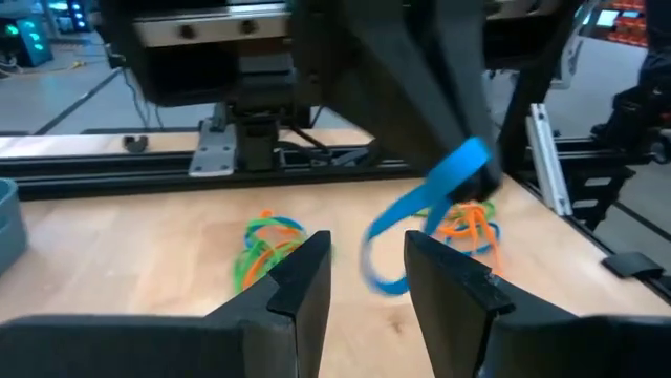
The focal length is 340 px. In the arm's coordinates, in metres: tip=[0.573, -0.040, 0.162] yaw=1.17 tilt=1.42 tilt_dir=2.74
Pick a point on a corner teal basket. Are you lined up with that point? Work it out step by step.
Corner teal basket: pixel (13, 227)
Spot straight below the gripper: below the picture
Error right in the picture ≈ -0.292 m
Error up in the picture ≈ 0.155 m
Picture right, in the arm's axes = (cos(yaw), sin(yaw)) = (cos(1.17), sin(1.17)) = (0.390, 0.921)
Picture up, in the arm's axes = (-sin(yaw), cos(yaw)) = (-0.921, 0.390)
Move = error right × picture right + error up × picture up = -0.292 × (0.390, 0.921) + 0.155 × (-0.921, 0.390) = (-0.257, -0.208) m
New position = tip + move = (0.573, -0.040) + (-0.257, -0.208) = (0.316, -0.248) m
Distance to move = √((-0.257)² + (-0.208)²) = 0.331 m
Lined up (within 0.02 m)? 0.331 ≥ 0.02, so no
